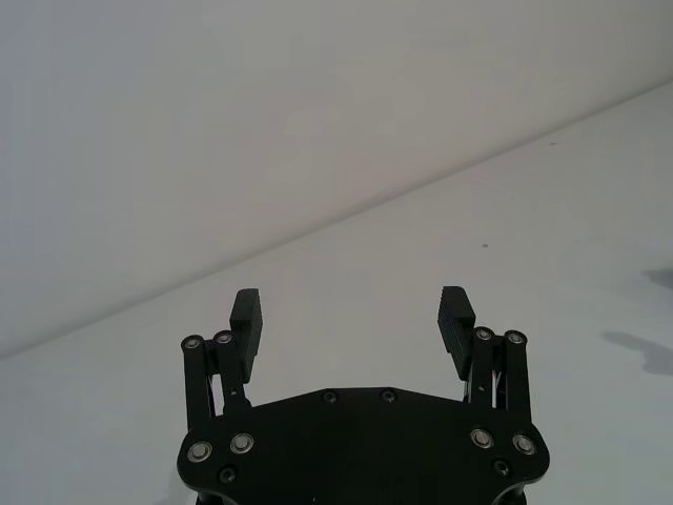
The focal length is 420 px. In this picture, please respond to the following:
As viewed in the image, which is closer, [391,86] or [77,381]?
[77,381]

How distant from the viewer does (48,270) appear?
15.42 inches

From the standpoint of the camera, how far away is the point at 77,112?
348 mm

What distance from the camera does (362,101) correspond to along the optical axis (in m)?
0.487

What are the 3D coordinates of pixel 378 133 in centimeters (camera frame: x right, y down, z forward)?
(5.3, -15.1, 51.8)

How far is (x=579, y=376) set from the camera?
0.281m

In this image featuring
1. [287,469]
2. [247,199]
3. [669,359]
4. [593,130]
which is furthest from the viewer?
[593,130]

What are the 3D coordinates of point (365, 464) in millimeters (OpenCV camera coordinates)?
(7, 53, 102)

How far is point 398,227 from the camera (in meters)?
0.481

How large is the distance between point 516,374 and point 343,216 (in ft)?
1.341

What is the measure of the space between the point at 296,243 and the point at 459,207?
0.646 feet

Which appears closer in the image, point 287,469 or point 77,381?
point 287,469

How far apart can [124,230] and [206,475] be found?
0.366 m

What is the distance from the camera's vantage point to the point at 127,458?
311 mm

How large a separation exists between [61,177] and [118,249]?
0.282ft

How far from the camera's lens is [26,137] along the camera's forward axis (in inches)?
13.31

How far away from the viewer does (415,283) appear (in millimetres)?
395

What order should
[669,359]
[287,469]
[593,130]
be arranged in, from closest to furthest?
1. [287,469]
2. [669,359]
3. [593,130]

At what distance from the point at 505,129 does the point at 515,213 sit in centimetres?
22.5

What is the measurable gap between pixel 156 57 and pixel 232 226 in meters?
0.183

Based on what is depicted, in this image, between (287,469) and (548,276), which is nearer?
(287,469)

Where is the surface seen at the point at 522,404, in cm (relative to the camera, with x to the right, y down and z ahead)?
(5.8, 4.7, 12.8)

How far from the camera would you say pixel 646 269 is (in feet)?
1.148
